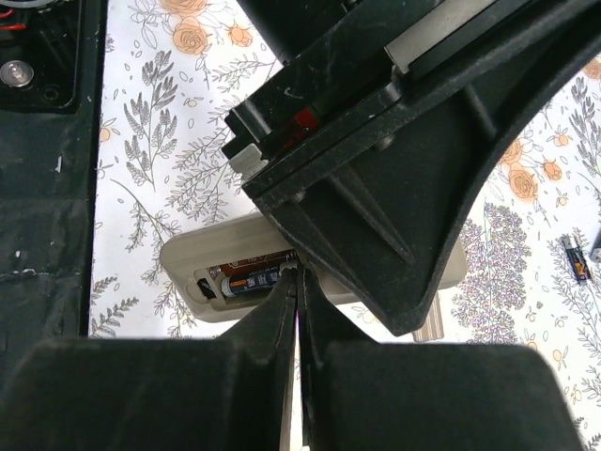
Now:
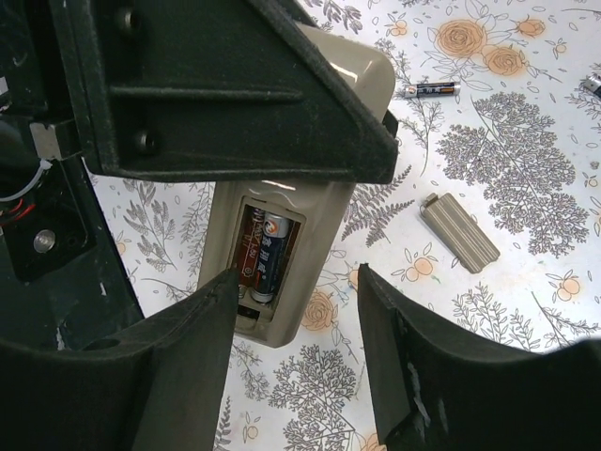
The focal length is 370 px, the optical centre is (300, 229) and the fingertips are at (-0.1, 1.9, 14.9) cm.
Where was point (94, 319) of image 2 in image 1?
[31, 191]
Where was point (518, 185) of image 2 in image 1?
[483, 289]
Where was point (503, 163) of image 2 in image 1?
[481, 265]
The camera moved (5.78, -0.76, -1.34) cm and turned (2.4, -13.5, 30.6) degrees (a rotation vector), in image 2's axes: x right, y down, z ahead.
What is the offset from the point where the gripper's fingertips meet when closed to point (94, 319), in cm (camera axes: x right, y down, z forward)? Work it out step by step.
Same point in image 1: (31, 191)
Lens distortion: small
With the camera's turn undone = (31, 191) rotated by (-2.4, 13.5, -30.6) degrees = (162, 314)
Disparity in x = 162 - 94 = 68 px
Pixels from centre = 162 - 300 = -138 px
Depth = (focal length · move right - pixels from centre · move ahead) / disparity = (370 · 5.78 - (-138) · (-1.34)) / 68 = (2138.6 - 184.92) / 68 = 1953.68 / 68 = 28.7 cm
Right of the camera ≈ -16.2 cm
Down from the camera ≈ 7.1 cm
From the fingertips = (right, down, depth) - fingertips = (-16.2, 7.1, 28.7) - (-0.1, 1.9, 14.9) = (-16.1, 5.2, 13.8) cm
Between the fingers? no
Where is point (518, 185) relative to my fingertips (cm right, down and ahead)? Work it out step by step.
Same point in image 1: (483, 289)
Lens distortion: small
With the camera's turn undone = (483, 289) rotated by (-2.4, 13.5, -30.6) degrees = (616, 171)
Disparity in x = 616 - 518 = 98 px
Pixels from centre = 616 - 300 = 316 px
Depth = (focal length · move right - pixels from centre · move ahead) / disparity = (370 · 5.78 - 316 · (-1.34)) / 98 = (2138.6 - (-423.44)) / 98 = 2562.04 / 98 = 26.1 cm
Right of the camera ≈ 15.6 cm
Down from the camera ≈ -3.1 cm
From the fingertips = (right, down, depth) - fingertips = (15.6, -3.1, 26.1) - (-0.1, 1.9, 14.9) = (15.7, -5.0, 11.2) cm
Between the fingers? no
